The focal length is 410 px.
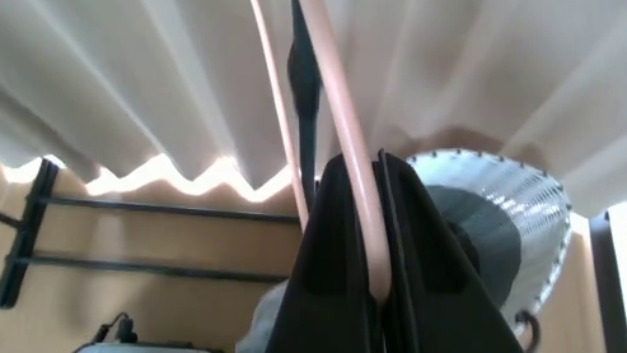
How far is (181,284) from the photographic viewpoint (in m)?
1.095

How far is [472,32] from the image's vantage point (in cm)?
56.3

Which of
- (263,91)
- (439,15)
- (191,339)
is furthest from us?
(191,339)

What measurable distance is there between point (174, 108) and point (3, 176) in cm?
67.4

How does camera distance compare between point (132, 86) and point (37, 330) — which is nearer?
point (132, 86)

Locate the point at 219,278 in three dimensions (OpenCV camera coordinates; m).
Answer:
(-0.243, 0.268, 1.098)

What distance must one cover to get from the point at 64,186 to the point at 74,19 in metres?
0.730

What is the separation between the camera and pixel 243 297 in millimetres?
1083

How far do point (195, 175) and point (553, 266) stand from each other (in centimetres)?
89.8

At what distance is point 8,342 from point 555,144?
137.6 cm

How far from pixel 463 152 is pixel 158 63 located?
1.837 feet

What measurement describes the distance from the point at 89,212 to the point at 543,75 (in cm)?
113.8

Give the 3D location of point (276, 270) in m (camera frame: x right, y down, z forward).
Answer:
(-0.094, 0.251, 1.105)

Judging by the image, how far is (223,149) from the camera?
1.075m

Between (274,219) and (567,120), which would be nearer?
(567,120)

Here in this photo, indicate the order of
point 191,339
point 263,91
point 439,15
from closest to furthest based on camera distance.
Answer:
1. point 439,15
2. point 263,91
3. point 191,339

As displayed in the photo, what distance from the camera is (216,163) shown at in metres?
1.173

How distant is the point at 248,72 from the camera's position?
0.700 meters

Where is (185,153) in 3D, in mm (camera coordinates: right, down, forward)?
(-314, -56, 1045)

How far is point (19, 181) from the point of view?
1182mm

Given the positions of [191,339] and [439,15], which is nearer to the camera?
[439,15]

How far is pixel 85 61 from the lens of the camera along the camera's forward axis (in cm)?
67.7

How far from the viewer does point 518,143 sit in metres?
0.862
